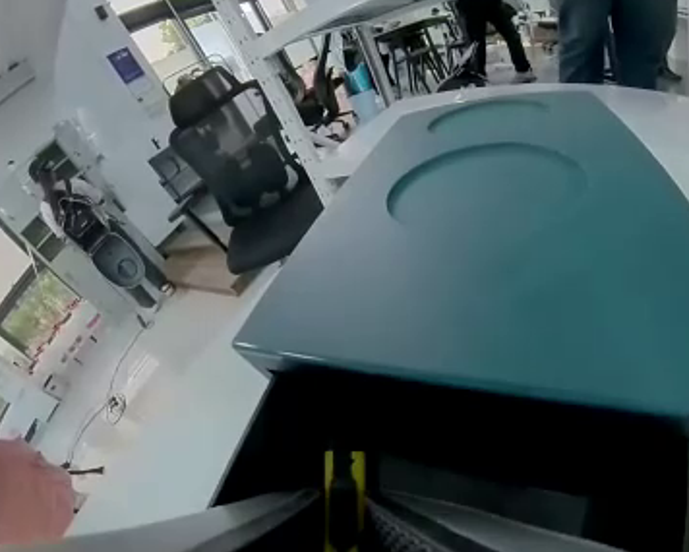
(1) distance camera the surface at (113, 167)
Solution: 2.60 m
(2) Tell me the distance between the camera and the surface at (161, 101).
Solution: 3.04 m
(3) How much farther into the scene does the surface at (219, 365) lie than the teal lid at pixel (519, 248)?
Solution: 1.45 m
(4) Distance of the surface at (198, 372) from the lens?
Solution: 1.56 m
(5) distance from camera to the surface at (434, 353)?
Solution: 0.07 m
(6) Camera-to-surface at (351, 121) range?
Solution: 2.86 m
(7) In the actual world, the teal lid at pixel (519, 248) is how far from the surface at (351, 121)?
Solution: 3.17 m
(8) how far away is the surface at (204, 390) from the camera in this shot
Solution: 1.44 m
